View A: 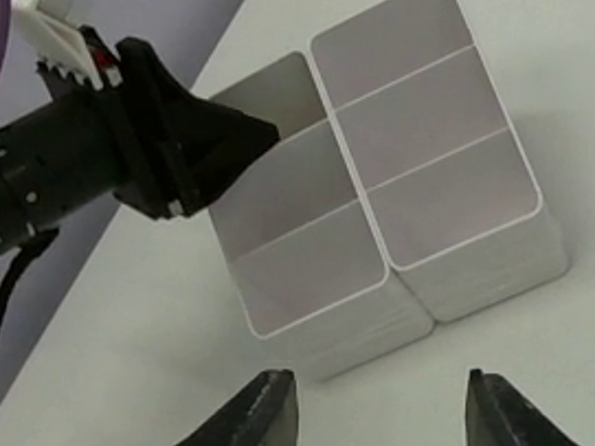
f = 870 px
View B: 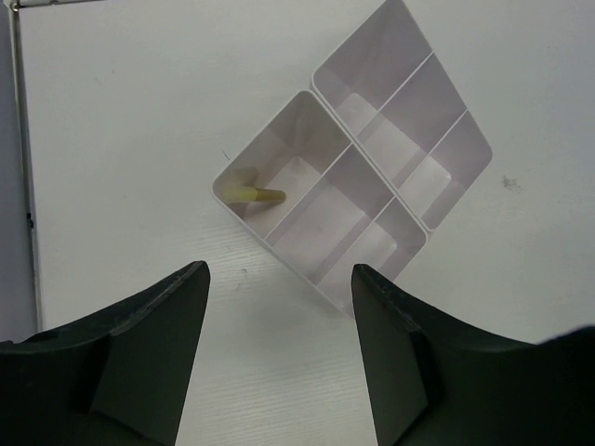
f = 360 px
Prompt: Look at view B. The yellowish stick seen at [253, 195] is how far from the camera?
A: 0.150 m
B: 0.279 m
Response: B

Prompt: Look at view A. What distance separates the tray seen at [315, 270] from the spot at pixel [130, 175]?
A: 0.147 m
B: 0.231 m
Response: A

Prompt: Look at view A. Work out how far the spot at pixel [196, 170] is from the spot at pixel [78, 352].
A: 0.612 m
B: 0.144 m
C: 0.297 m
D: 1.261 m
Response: C

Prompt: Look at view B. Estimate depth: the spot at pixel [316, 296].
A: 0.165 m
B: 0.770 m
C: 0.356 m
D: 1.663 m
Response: C

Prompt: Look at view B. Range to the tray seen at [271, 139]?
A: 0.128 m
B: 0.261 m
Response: B

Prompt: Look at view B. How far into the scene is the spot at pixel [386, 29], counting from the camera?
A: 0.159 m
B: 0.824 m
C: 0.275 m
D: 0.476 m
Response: C

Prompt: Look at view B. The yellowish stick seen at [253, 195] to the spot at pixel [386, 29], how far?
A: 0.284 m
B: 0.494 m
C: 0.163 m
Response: C

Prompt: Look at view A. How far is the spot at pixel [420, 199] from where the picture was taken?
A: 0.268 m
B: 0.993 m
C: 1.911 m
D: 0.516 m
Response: D

